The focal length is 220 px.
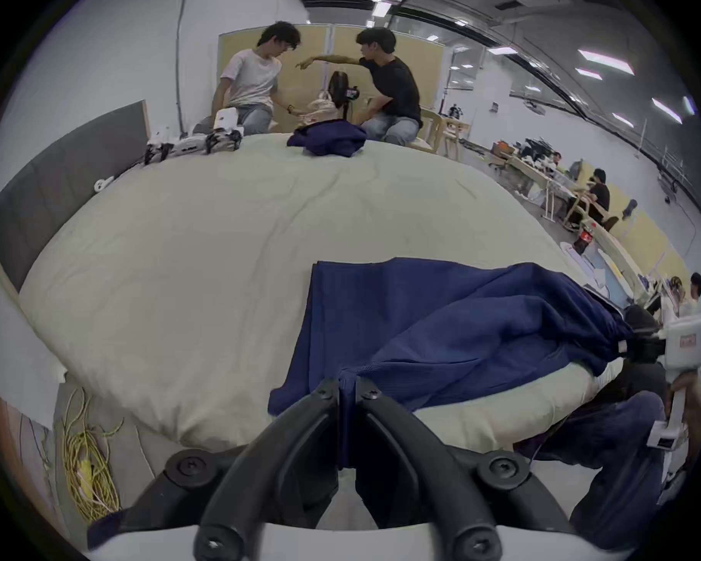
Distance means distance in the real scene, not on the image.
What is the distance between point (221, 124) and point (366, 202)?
75.7cm

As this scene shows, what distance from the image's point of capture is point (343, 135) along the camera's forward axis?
0.652m

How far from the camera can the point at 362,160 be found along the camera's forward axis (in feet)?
2.157

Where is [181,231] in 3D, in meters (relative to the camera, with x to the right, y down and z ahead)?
(-0.310, -0.093, 0.315)

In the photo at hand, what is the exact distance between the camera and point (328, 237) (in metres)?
0.337

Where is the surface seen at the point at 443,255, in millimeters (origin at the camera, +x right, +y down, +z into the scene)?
(159, -43, 349)

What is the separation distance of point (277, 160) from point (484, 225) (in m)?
0.614

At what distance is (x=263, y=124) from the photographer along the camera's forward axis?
1.053 m

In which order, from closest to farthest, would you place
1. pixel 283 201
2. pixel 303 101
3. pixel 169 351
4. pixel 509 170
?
pixel 169 351 → pixel 283 201 → pixel 303 101 → pixel 509 170

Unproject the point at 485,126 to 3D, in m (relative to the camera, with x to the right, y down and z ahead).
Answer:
(4.525, -5.191, 5.166)

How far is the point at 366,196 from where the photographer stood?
0.455 m

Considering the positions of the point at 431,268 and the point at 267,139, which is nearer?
the point at 431,268

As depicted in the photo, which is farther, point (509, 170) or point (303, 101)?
point (509, 170)

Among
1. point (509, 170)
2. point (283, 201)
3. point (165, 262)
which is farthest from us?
point (509, 170)

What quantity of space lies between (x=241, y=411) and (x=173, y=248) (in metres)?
0.289

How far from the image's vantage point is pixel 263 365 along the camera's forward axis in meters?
0.188

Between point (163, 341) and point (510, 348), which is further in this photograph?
point (510, 348)

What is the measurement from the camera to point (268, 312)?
0.230 meters

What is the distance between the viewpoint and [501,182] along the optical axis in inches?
115.73

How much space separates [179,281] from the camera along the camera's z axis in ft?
0.785

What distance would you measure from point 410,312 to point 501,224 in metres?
0.491

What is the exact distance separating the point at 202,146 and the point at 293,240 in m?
0.843

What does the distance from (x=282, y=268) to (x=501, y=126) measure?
880.6 centimetres
